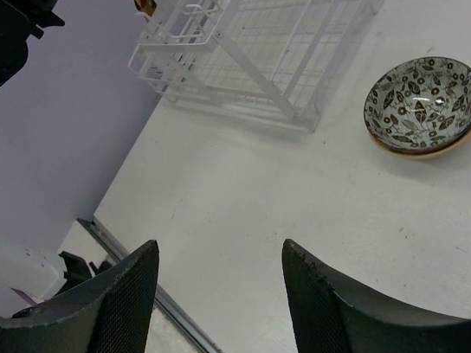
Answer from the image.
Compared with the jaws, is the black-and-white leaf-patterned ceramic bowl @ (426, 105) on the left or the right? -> right
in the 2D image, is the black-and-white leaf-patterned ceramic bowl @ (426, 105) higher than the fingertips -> yes
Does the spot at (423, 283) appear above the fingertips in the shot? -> no
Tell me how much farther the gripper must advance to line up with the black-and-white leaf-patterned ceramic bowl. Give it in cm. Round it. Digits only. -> 27
